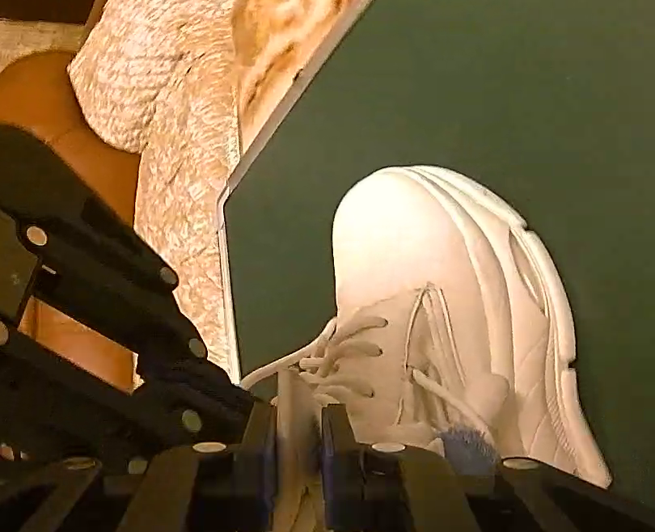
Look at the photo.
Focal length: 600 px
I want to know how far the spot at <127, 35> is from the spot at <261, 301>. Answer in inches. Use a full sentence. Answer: The direct distance between the spot at <127, 35> and the spot at <261, 301> works out to 41.1in.
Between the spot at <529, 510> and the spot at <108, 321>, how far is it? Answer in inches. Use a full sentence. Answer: The real-world distance between the spot at <108, 321> and the spot at <529, 510> is approximately 5.9in.
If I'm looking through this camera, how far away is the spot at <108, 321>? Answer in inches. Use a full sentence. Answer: The range from the camera to the spot at <108, 321> is 7.3in.
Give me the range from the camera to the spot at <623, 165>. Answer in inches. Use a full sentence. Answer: The spot at <623, 165> sits 9.7in from the camera.
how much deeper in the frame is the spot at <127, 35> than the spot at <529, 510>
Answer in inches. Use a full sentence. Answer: In this image, the spot at <127, 35> is behind the spot at <529, 510> by roughly 48.9in.
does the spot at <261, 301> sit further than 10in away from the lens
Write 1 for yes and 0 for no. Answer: 1
